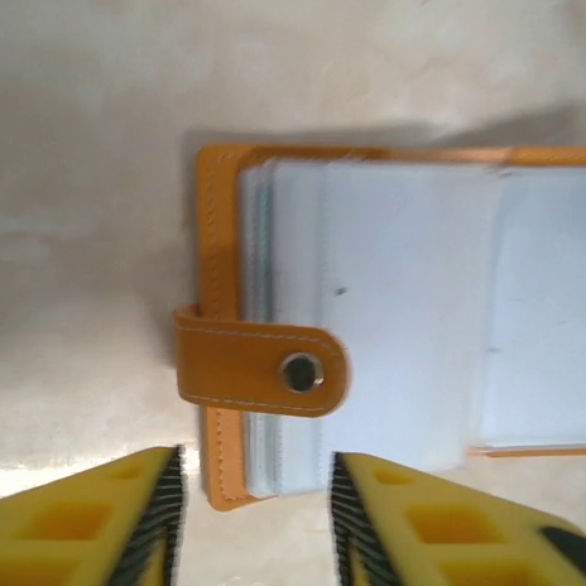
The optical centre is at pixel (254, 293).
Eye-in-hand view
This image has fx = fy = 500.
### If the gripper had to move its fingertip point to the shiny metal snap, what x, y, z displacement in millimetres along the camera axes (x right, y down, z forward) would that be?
[10, -16, 22]

